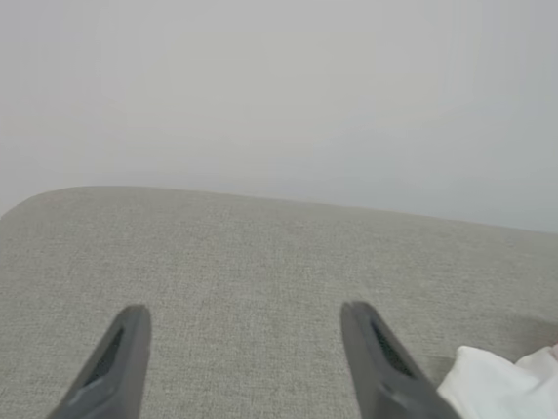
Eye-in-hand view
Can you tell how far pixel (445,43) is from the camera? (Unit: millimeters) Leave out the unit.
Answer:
530
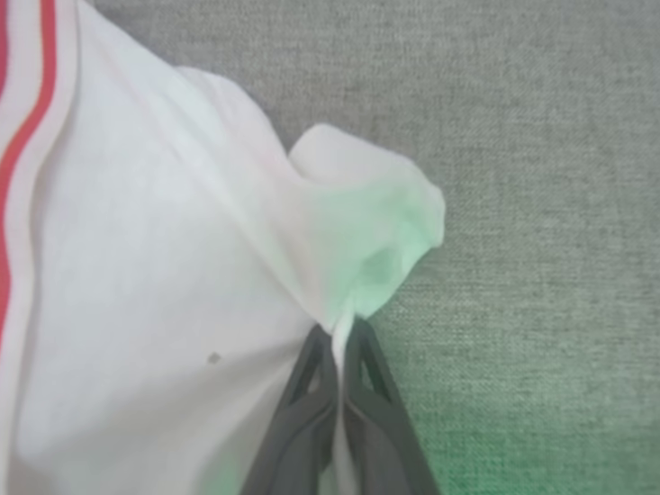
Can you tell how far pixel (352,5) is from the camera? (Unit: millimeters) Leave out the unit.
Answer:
125
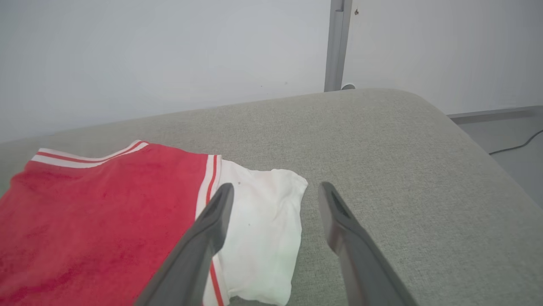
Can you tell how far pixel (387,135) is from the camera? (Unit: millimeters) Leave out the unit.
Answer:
292
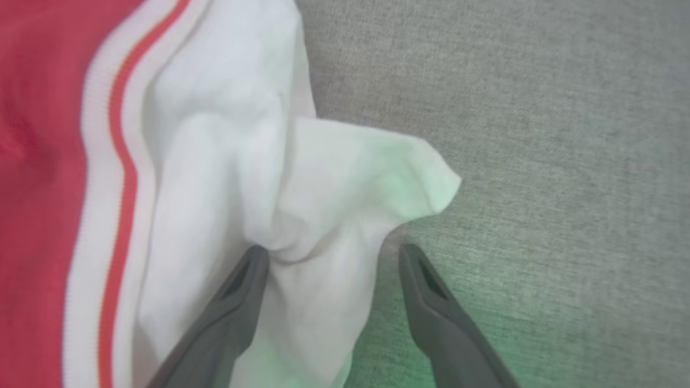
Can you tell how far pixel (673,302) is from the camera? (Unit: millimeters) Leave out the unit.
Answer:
105
